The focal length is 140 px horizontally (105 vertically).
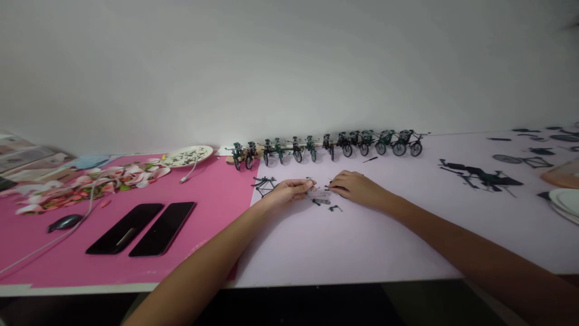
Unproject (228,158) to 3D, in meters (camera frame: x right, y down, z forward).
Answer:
(-0.266, -0.031, 0.634)

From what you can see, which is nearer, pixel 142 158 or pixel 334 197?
pixel 334 197

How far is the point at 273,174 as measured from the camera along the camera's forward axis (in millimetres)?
519

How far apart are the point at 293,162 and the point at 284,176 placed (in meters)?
0.099

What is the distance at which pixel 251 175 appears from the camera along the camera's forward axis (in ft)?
1.731

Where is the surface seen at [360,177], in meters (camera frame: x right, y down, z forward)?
(0.183, 0.046, 0.361)

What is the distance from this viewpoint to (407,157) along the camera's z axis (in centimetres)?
55.8

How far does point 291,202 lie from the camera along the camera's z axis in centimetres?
37.1

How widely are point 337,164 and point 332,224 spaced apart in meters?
0.300

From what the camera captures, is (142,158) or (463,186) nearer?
(463,186)

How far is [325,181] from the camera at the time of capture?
463 millimetres

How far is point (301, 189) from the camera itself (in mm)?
333

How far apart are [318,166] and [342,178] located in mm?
177

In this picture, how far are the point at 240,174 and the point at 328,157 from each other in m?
0.356

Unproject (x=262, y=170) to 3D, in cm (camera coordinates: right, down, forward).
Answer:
(-10.1, 3.6, 54.5)

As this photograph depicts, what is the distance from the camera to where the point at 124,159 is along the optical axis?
2.394 ft

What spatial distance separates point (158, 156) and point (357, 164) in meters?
0.971

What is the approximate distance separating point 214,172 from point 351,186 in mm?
500

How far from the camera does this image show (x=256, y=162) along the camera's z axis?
0.590 m

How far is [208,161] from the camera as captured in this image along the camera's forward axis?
25.04 inches
